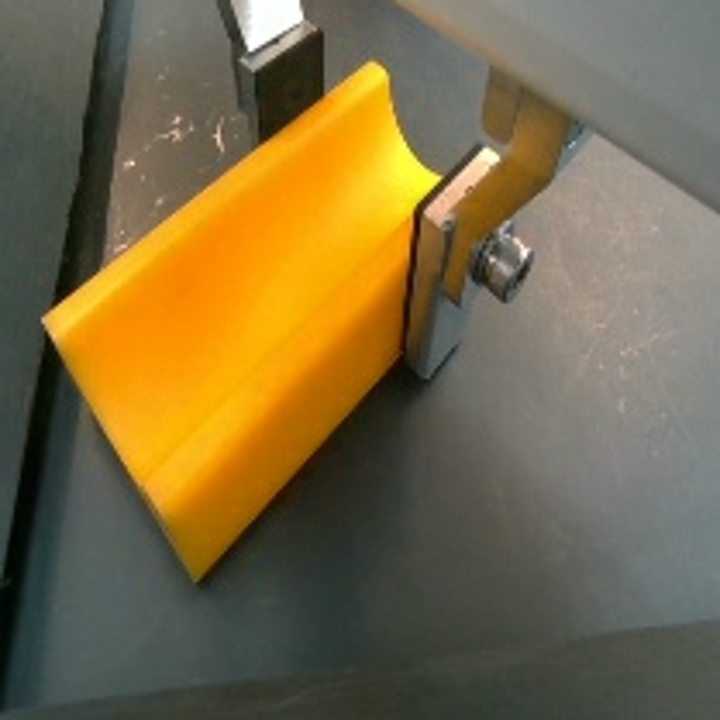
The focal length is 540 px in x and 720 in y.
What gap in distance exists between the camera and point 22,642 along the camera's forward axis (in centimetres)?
10.7

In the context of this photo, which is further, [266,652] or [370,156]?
[370,156]

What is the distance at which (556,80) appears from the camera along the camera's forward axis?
63 mm

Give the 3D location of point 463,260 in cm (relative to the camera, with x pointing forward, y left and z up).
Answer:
(10.7, -2.0, 1.5)

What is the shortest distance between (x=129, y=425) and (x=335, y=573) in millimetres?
50

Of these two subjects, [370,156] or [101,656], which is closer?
[101,656]

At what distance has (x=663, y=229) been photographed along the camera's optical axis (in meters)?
0.17

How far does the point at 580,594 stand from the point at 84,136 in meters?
0.18

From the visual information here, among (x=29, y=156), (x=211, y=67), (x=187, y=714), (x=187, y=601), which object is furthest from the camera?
(x=211, y=67)

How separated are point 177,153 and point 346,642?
0.13 m

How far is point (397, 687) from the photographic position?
97 millimetres

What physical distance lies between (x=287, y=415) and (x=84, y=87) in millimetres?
118

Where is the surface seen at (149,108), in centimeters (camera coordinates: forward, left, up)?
(18.2, 7.3, 6.5)

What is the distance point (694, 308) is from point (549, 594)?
82 mm

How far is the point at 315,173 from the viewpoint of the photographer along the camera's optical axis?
13.6cm

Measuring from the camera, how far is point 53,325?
0.355 feet

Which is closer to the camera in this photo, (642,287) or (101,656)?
(101,656)

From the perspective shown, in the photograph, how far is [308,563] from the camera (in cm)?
11.8

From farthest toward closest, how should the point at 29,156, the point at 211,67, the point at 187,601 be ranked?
the point at 211,67 > the point at 29,156 > the point at 187,601

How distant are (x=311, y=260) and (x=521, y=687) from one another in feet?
0.26

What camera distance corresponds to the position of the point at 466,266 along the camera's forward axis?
0.352 feet

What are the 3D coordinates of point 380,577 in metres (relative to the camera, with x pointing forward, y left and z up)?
(0.118, -0.004, -0.036)

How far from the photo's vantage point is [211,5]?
0.690ft
